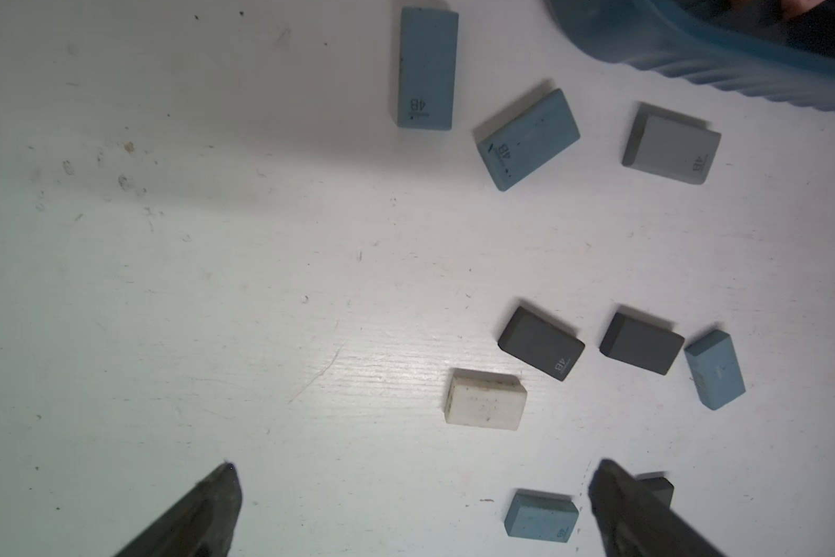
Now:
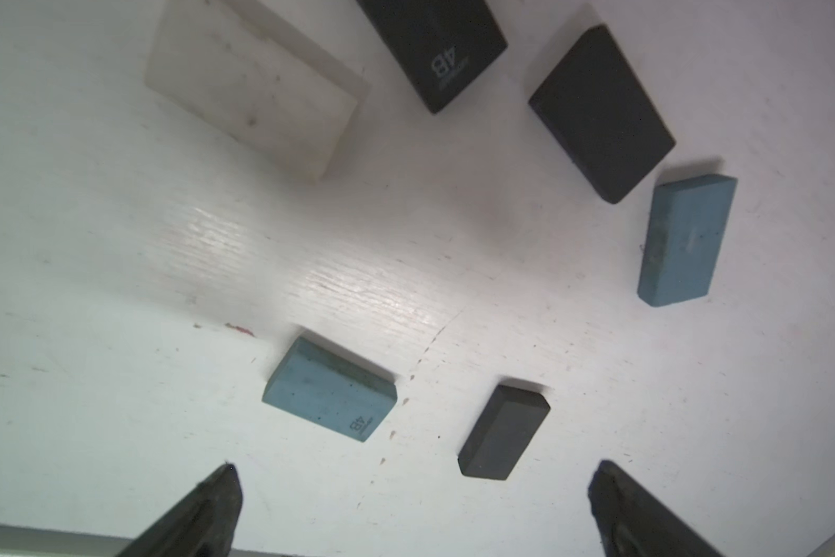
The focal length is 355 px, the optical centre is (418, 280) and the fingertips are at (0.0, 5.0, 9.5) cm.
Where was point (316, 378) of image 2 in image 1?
[534, 515]
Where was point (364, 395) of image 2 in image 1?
[560, 516]
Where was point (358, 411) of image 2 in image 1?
[559, 526]
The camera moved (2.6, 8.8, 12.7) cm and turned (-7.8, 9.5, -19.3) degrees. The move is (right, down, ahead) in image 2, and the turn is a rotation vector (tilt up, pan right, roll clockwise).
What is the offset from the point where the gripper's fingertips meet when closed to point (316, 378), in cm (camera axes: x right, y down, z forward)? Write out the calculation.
Match in image 1: (534, 515)
Lens distortion: small, but non-square pixels can throw off triangulation
Estimated depth ≈ 12.7 cm
Right of the camera ≈ -3.6 cm
Down from the camera ≈ 3.3 cm
Offset = (right, down, depth) - fingertips = (-3.6, 3.3, 12.7) - (0.0, 5.0, 9.5) = (-3.6, -1.7, 3.2) cm
Would the fingertips close on that exact spot? no
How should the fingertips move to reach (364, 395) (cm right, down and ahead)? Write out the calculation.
Match in image 1: (560, 516)
Lens distortion: small, but non-square pixels can throw off triangulation
Estimated depth ≈ 13.4 cm
Right of the camera ≈ -2.0 cm
Down from the camera ≈ 4.1 cm
Offset = (right, down, depth) - fingertips = (-2.0, 4.1, 13.4) - (0.0, 5.0, 9.5) = (-2.0, -0.9, 3.9) cm
Would the fingertips close on that exact spot? no
